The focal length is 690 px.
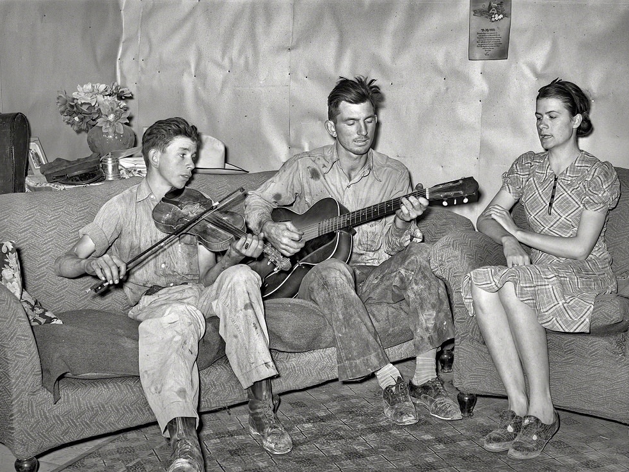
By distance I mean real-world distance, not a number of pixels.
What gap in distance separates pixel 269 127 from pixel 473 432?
2.16m

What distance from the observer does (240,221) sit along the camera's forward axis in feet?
8.27

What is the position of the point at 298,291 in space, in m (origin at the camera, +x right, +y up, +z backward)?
(-0.07, -0.23, -2.83)

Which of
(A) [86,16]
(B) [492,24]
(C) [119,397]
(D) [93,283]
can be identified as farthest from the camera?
(A) [86,16]

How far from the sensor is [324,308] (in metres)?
2.59

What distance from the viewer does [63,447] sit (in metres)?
2.45

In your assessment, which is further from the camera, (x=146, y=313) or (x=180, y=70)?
(x=180, y=70)

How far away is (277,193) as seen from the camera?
2.99 meters

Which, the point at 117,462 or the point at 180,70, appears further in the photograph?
the point at 180,70

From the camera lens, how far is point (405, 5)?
358cm

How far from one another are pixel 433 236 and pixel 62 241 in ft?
5.12

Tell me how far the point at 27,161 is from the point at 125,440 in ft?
5.73

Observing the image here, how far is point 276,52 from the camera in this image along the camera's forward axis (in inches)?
153

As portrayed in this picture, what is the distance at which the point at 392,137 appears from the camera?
3.75 meters

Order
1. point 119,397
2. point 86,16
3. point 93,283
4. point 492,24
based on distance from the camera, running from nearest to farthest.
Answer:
1. point 119,397
2. point 93,283
3. point 492,24
4. point 86,16

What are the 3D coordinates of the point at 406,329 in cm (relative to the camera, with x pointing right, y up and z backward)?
(37, -37, -275)

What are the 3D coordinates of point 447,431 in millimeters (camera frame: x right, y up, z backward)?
(485, -711, -2527)

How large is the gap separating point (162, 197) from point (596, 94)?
2092 mm

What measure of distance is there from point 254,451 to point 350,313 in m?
0.58

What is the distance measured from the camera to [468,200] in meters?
2.67

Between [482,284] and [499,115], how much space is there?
52.8 inches

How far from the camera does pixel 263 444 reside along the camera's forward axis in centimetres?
235

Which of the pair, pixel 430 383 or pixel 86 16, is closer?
pixel 430 383
